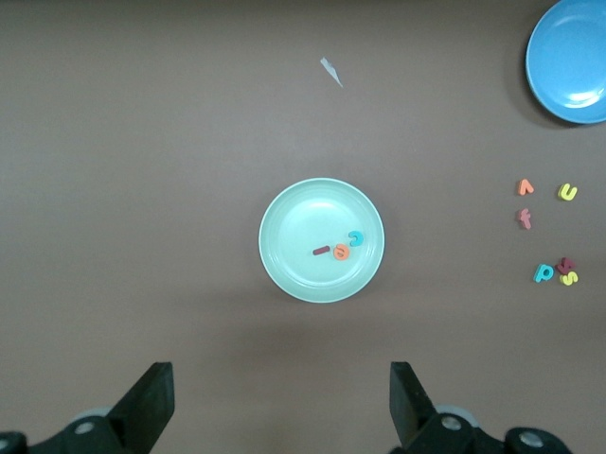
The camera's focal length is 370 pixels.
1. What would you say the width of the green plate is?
197 mm.
